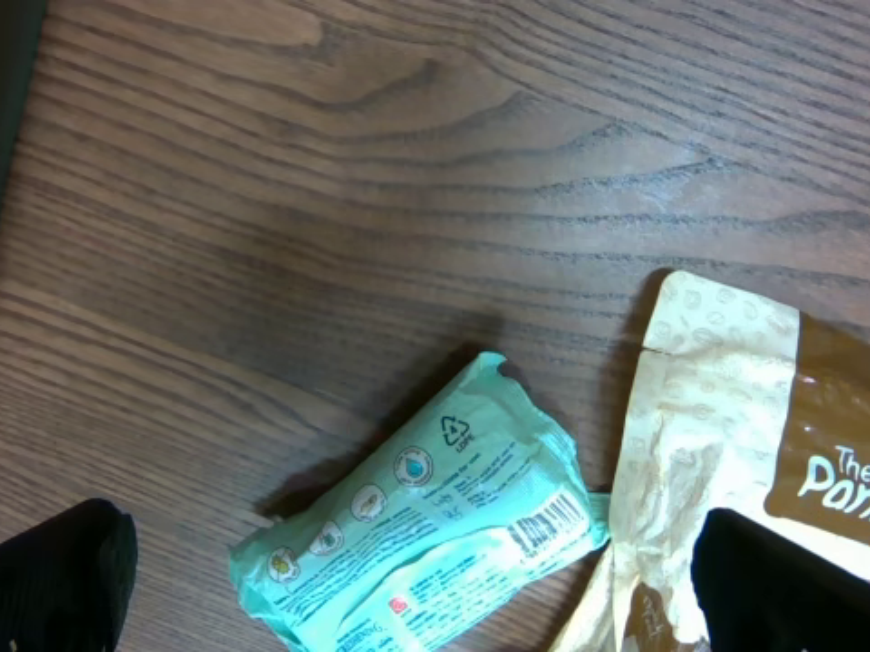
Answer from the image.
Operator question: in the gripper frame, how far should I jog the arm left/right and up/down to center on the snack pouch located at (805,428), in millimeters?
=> right 119 / down 31
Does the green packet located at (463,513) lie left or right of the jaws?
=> right
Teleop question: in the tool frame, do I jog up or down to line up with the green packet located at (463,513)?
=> down
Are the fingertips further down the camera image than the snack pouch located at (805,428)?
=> yes
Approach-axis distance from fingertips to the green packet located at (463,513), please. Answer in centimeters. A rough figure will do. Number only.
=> 8
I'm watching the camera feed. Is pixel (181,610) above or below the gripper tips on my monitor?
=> below
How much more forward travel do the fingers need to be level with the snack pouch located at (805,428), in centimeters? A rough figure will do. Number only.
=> 7
